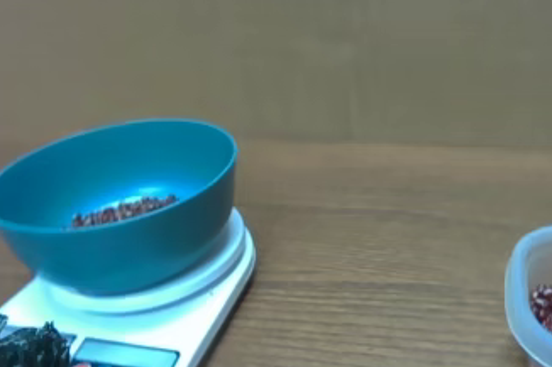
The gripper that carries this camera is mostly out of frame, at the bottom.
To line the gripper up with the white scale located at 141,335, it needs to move 4.9 inches left.
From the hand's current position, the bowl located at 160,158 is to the left.
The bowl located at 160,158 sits 18.0 inches from the camera.
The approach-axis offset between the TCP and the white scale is 7.5 inches.
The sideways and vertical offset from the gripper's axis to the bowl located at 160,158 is 5.9 inches left and 4.7 inches down.
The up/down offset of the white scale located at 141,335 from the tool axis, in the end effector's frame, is 6.8 inches down.
